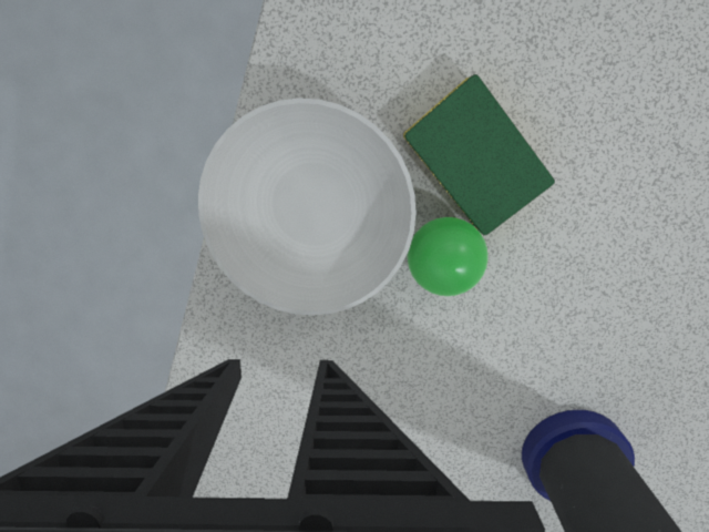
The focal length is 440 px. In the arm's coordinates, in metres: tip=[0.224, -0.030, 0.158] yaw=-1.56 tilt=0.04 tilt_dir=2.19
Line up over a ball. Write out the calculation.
Ball: pixel (448, 256)
Going straight down, the gripper lands at: (340, 217)
Error right in the image ≈ 0.075 m
Error up in the image ≈ -0.015 m
Image right, in the arm's axes = (cos(yaw), sin(yaw)) = (cos(-1.56), sin(-1.56)) = (0.011, -1.000)
Image up, in the arm's axes = (-sin(yaw), cos(yaw)) = (1.000, 0.011)
Move = error right × image right + error up × image up = 0.075 × (0.011, -1.000) + (-0.015) × (1.000, 0.011) = (-0.014, -0.075) m
New position = tip + move = (0.224, -0.030) + (-0.014, -0.075) = (0.210, -0.105) m
Length of the move = √((-0.014)² + (-0.075)²) = 0.076 m
Lined up before the move (within 0.02 m)? 0.076 ≥ 0.02, so no
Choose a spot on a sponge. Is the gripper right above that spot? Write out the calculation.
Sponge: pixel (479, 155)
Going straight down, the gripper lands at: (340, 217)
Error right in the image ≈ 0.096 m
Error up in the image ≈ 0.048 m
Image right, in the arm's axes = (cos(yaw), sin(yaw)) = (cos(-1.56), sin(-1.56)) = (0.011, -1.000)
Image up, in the arm's axes = (-sin(yaw), cos(yaw)) = (1.000, 0.011)
Move = error right × image right + error up × image up = 0.096 × (0.011, -1.000) + 0.048 × (1.000, 0.011) = (0.049, -0.095) m
New position = tip + move = (0.224, -0.030) + (0.049, -0.095) = (0.273, -0.125) m
Length of the move = √(0.049² + (-0.095)²) = 0.107 m
Lined up (within 0.02 m)? 0.107 ≥ 0.02, so no
